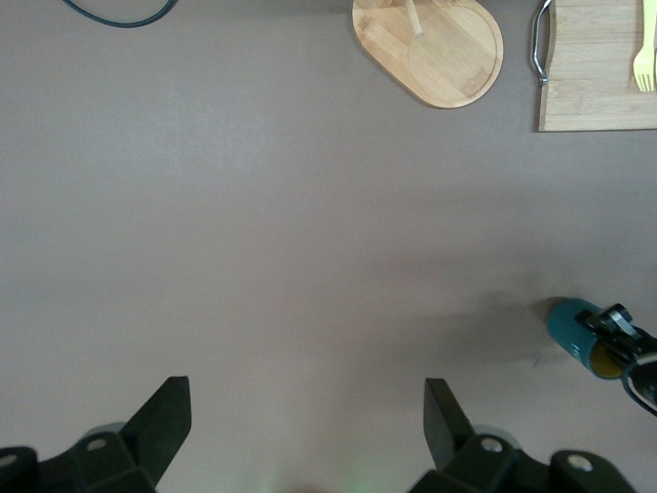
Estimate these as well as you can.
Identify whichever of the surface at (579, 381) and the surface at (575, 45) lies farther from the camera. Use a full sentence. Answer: Depth comparison of the surface at (579, 381) and the surface at (575, 45): the farther is the surface at (579, 381).
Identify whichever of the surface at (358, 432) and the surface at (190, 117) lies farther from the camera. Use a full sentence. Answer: Depth comparison of the surface at (358, 432) and the surface at (190, 117): the farther is the surface at (358, 432).
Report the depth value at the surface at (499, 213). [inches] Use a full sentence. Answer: The surface at (499, 213) has a depth from the camera of 23.1 in.
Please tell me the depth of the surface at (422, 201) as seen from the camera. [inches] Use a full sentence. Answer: The camera sees the surface at (422, 201) at a depth of 23.0 in.
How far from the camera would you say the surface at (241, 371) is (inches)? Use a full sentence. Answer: Along the camera's viewing axis, the surface at (241, 371) is 25.3 in out.
